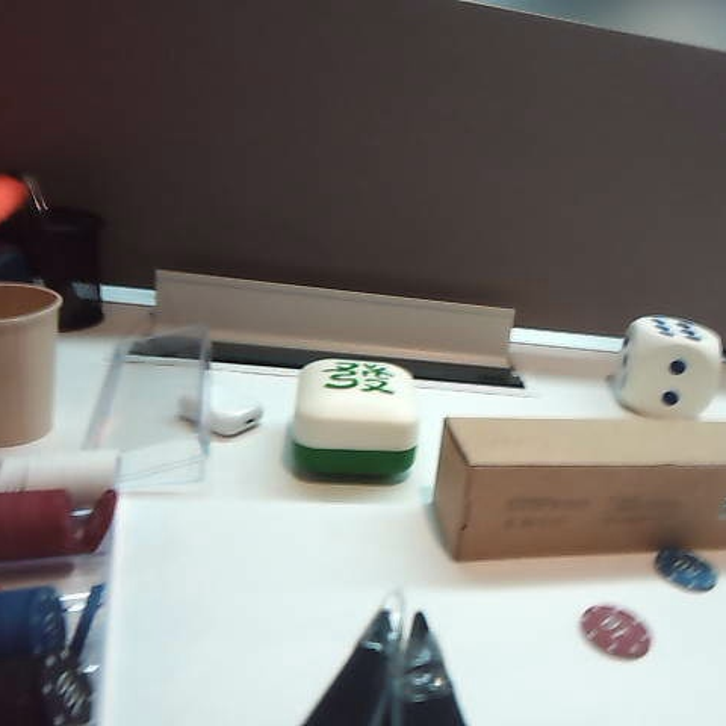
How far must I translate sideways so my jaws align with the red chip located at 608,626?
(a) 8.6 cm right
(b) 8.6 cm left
(a)
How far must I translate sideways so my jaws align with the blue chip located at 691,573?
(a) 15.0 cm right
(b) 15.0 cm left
(a)
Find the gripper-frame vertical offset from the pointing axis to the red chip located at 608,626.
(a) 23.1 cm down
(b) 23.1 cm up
(a)
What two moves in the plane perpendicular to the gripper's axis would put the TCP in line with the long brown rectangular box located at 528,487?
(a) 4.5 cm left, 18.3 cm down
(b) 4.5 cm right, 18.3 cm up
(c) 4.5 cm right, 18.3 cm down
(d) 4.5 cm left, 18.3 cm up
(c)
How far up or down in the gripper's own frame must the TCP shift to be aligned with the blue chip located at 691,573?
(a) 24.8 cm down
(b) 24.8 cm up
(a)
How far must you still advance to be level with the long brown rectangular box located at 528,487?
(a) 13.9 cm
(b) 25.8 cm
(b)
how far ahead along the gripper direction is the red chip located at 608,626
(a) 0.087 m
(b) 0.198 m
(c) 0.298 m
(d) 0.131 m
(b)
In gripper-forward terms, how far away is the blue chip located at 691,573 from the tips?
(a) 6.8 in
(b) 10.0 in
(b)
